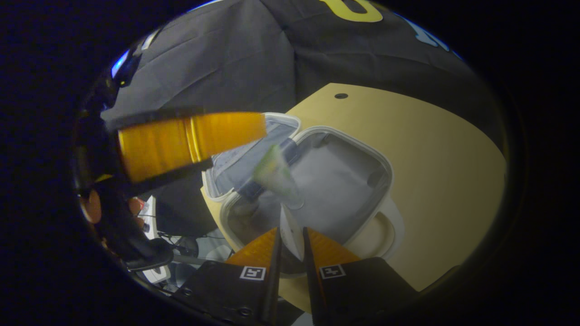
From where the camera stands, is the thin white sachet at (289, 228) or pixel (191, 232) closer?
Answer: The thin white sachet at (289, 228)
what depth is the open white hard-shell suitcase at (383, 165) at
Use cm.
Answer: 20.1cm
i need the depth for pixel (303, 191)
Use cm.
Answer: 27.8cm
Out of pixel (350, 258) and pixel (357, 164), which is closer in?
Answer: Pixel (350, 258)
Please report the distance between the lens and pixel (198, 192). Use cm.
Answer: 92.8cm
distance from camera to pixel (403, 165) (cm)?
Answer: 22.6cm
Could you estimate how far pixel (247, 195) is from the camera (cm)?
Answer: 25.5cm
